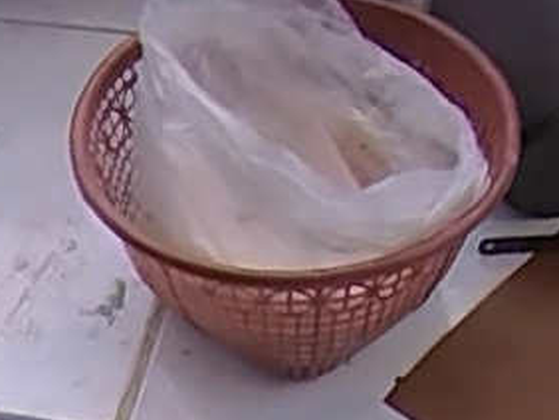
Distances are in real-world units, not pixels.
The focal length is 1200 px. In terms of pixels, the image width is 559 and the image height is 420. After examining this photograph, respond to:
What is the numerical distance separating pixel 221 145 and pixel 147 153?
62 mm

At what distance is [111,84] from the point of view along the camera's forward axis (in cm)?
58.6

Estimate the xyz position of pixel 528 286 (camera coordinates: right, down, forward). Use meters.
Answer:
(0.128, 0.040, 0.621)

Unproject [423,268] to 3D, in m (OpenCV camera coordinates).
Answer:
(0.061, 0.025, 0.509)

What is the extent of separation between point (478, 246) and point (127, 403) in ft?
0.668

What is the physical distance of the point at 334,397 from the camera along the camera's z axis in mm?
562

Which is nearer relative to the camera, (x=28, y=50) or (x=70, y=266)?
(x=70, y=266)

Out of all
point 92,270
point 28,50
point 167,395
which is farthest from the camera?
point 28,50

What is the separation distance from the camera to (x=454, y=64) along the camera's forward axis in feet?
1.945

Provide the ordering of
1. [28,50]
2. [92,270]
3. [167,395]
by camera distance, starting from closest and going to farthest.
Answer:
[167,395], [92,270], [28,50]

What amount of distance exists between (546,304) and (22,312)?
0.267m

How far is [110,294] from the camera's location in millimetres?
609

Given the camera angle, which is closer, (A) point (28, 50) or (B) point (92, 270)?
(B) point (92, 270)

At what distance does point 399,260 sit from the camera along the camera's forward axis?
494 mm

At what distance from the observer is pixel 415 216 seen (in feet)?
1.635

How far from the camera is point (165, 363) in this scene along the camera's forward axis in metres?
0.576

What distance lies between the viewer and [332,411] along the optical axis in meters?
0.557

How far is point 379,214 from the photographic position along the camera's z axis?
1.610 ft

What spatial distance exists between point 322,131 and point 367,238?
110mm

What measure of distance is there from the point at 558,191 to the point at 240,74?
18.9 centimetres

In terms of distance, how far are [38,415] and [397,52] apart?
252mm

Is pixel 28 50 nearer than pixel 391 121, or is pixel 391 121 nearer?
pixel 391 121

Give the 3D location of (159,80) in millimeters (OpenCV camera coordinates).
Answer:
(-54, -58, 544)
